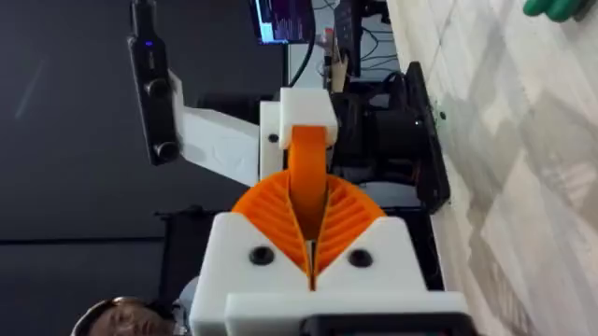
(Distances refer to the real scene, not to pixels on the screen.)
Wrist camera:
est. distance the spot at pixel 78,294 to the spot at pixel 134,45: 2.1m
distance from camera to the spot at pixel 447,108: 0.4m
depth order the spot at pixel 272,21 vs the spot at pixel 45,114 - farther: the spot at pixel 45,114
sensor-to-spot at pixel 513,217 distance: 0.3m
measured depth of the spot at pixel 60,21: 2.3m
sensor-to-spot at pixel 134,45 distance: 0.3m
